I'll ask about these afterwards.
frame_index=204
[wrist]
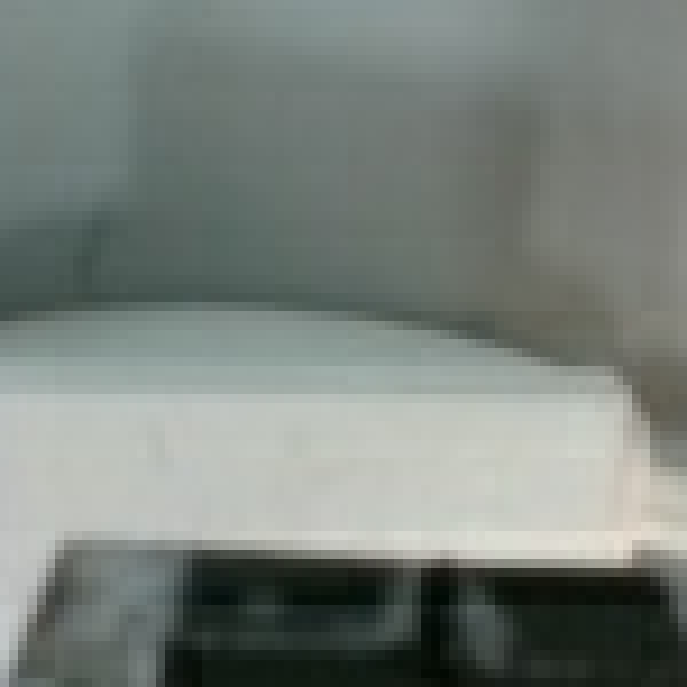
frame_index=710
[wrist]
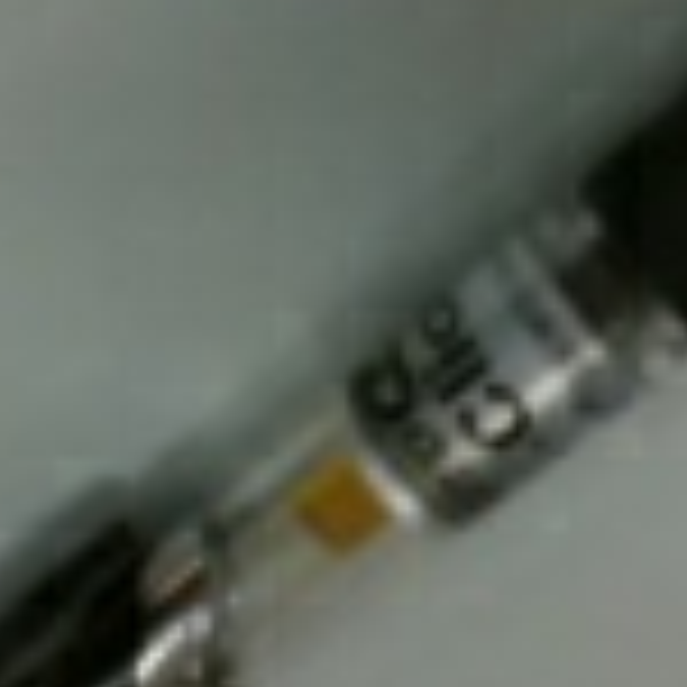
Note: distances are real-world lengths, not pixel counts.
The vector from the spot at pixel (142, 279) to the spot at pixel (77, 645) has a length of 2.4 cm.
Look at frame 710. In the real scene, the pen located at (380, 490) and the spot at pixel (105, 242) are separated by 2.3 cm, point to point.
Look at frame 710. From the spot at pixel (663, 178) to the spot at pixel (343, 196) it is 1.9 cm.
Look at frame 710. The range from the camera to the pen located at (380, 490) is 8.1 cm.
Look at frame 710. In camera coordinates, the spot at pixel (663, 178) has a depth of 7.7 cm.
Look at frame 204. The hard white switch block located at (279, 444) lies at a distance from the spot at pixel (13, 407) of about 1.8 cm.
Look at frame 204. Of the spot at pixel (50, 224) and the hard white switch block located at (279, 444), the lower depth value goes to the hard white switch block located at (279, 444).
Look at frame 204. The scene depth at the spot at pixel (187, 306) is 11.4 cm.
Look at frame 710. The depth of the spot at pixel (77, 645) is 9.0 cm.
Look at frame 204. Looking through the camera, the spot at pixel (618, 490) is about 9.8 cm away.
